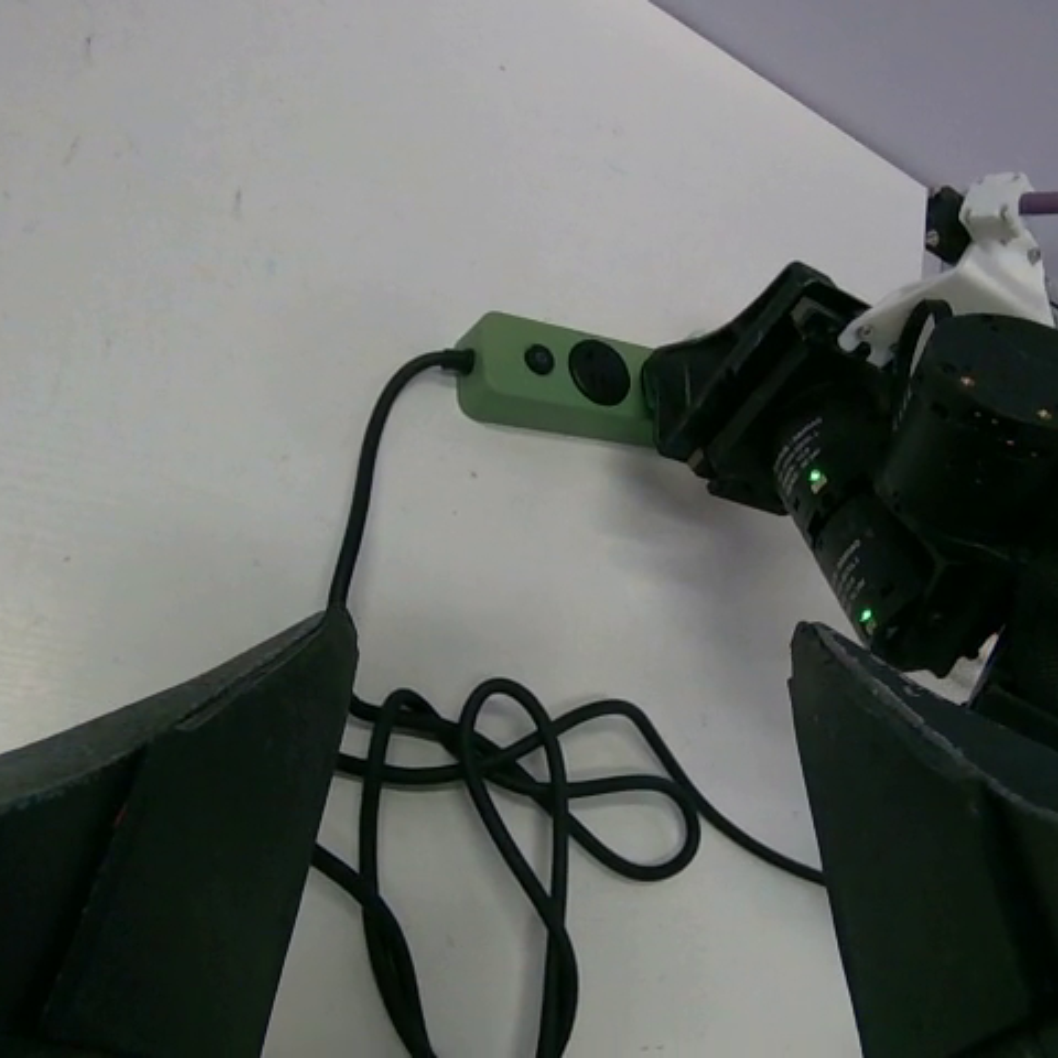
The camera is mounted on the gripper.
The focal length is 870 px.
What's the range from the camera to the green power strip seen at (543, 375)? No need to be exact.
Depth: 0.42 meters.

Teleop here, how wide is the green power strip seen at (543, 375) so I can set the jaws? No need to be exact.
Roughly 0.05 meters.

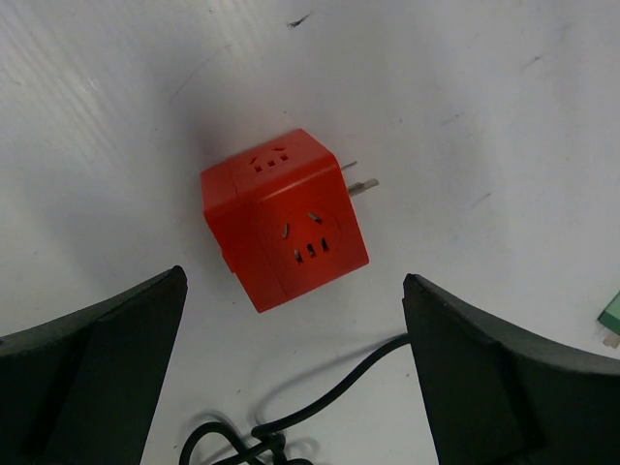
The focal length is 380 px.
What's the range from the camera to the red cube plug seen at (281, 215)? No need to be exact.
Depth: 0.16 meters.

Teleop here, how wide is the red cube plug seen at (281, 215) so I can set the jaws? No need to be exact.
Roughly 0.06 meters.

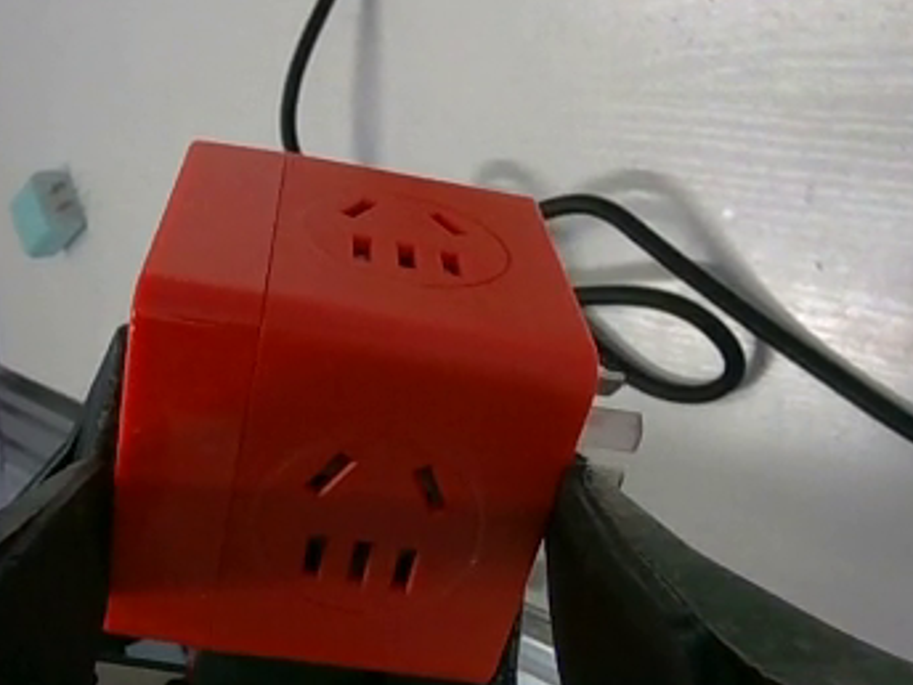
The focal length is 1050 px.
What's the range from the camera to the red cube plug seen at (362, 357)? No need to be exact.
Depth: 0.12 meters.

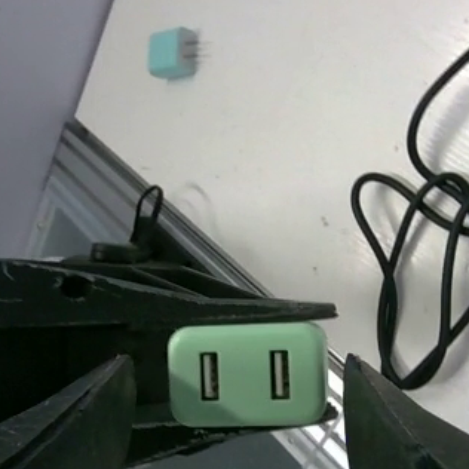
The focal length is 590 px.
What's the range from the camera to the teal cube-shaped plug seen at (236, 376)? No need to be exact.
Depth: 0.15 meters.

